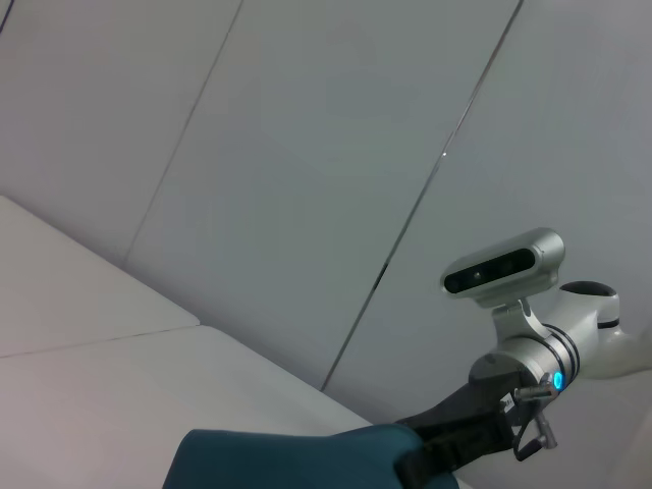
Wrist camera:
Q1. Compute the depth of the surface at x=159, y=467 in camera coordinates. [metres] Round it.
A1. 0.52 metres

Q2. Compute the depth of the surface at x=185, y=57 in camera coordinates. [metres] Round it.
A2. 0.99 metres

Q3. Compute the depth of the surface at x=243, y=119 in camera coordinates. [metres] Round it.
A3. 0.97 metres

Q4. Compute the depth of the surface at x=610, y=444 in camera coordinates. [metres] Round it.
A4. 0.82 metres

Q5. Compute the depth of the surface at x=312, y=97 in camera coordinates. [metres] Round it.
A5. 0.93 metres

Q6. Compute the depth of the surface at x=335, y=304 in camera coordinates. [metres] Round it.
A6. 0.92 metres

